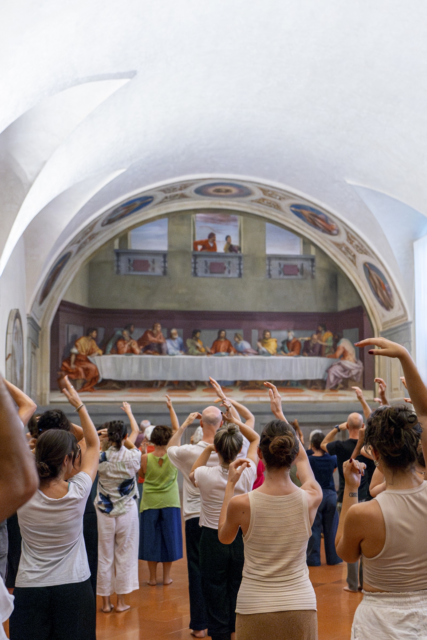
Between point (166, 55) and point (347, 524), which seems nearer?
point (347, 524)

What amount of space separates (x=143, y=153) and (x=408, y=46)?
5.19 metres

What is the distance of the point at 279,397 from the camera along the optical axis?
3516 mm

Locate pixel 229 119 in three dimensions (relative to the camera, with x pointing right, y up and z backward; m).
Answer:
(0.30, 3.61, -11.34)

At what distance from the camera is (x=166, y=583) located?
673 cm

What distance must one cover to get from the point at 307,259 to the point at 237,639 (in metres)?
14.0

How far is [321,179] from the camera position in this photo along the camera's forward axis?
43.7 ft

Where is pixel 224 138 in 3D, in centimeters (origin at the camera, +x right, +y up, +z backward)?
(22, 355, -1230)

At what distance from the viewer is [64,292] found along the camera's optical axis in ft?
48.8

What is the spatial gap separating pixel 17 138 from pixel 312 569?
6.81 m

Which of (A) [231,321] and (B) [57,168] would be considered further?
(A) [231,321]

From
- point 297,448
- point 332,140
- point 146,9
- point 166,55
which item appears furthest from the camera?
point 332,140

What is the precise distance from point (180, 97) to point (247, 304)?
6.87 meters

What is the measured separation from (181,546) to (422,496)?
15.9 ft

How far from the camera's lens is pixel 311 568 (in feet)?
23.9

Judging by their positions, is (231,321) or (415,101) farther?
(231,321)

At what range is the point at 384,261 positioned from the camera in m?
14.4

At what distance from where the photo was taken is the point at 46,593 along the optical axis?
3.01 meters

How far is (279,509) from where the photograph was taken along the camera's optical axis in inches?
110

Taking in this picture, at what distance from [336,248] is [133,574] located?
11468 mm

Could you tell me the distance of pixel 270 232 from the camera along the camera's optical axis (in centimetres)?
1619

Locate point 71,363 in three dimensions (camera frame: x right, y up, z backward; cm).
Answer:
(-335, -104, -1489)

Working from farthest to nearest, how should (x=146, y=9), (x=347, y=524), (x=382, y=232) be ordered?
(x=382, y=232) → (x=146, y=9) → (x=347, y=524)
